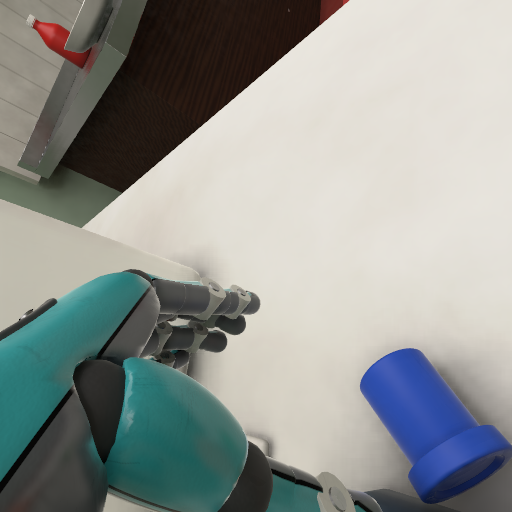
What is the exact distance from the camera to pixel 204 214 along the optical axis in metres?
0.419

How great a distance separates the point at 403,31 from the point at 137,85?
1.046 meters

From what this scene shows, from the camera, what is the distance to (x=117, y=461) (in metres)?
0.049

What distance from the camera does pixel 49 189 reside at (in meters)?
1.953

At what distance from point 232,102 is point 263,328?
33.9 cm

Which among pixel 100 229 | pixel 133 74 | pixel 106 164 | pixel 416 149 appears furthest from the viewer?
pixel 106 164

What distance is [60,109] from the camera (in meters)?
1.653

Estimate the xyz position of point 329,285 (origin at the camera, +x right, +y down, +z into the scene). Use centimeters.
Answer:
(5.2, 2.1, 23.7)

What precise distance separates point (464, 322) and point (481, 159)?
0.302 ft

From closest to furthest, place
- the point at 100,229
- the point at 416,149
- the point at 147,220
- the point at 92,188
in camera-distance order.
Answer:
1. the point at 416,149
2. the point at 147,220
3. the point at 100,229
4. the point at 92,188

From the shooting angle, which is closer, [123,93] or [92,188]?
[123,93]

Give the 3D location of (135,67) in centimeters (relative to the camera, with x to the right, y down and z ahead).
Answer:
(-39.1, -61.2, 109.4)

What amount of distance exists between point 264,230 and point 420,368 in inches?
7.60

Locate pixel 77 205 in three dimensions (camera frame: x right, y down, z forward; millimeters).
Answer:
(-1081, -306, 2041)

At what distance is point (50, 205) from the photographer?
1.940 metres

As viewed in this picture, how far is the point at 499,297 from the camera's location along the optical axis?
160 mm

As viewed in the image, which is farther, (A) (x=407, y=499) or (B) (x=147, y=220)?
(B) (x=147, y=220)

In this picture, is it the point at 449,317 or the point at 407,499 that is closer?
the point at 407,499

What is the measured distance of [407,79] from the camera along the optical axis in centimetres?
24.7

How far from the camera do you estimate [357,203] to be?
0.243 meters

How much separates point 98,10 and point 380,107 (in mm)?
1236

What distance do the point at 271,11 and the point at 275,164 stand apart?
1793 mm

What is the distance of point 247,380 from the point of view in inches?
10.49
